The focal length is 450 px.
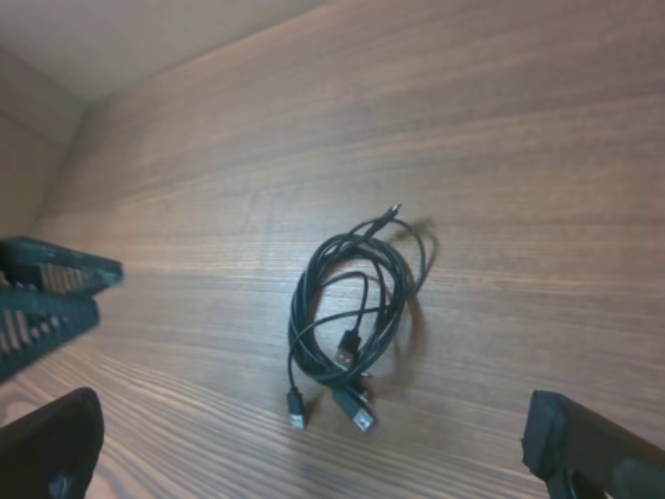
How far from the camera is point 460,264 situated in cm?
35.4

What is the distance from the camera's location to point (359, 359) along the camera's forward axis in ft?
1.133

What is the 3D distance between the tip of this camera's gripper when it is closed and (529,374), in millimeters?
248

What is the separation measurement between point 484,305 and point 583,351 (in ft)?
0.230

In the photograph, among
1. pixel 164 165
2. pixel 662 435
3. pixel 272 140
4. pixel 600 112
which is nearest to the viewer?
pixel 662 435

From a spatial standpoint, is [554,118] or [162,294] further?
[162,294]

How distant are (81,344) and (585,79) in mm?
666

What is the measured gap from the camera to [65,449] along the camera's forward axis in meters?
0.079

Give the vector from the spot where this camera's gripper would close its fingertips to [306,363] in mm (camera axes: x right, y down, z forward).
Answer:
(-19, 63, 290)

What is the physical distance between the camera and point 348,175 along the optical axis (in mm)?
454

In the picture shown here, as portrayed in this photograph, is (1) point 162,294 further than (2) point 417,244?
Yes

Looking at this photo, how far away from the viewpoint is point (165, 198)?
633 mm

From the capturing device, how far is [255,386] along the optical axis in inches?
16.55

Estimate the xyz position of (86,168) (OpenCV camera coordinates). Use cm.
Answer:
(-46.6, -15.4, 83.5)

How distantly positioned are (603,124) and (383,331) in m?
0.225

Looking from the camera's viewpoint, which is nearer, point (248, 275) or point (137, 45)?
point (248, 275)

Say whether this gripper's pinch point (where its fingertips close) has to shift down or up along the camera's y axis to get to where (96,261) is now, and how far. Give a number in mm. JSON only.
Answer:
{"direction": "up", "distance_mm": 26}

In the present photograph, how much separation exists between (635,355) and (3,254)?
0.411 m

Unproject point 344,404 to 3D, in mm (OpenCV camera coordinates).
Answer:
(9, 121, 352)

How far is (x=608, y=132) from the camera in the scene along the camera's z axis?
32.8cm

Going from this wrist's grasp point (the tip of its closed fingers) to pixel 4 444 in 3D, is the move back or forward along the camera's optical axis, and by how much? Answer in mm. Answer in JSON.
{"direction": "back", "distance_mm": 29}

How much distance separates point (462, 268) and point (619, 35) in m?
0.218

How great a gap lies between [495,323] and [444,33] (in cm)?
30.1

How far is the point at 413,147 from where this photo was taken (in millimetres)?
422

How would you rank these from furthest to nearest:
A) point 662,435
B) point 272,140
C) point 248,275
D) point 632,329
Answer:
point 272,140, point 248,275, point 632,329, point 662,435

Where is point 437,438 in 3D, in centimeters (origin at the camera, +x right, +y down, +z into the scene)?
(7.3, 13.2, 31.5)

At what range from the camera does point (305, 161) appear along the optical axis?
1.633 feet
